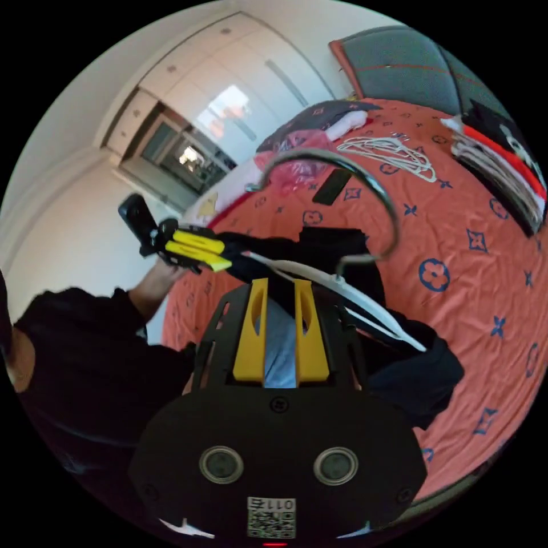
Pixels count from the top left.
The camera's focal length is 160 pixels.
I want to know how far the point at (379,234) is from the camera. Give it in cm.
33.3
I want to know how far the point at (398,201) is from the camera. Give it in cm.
32.4
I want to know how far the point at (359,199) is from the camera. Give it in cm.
40.5
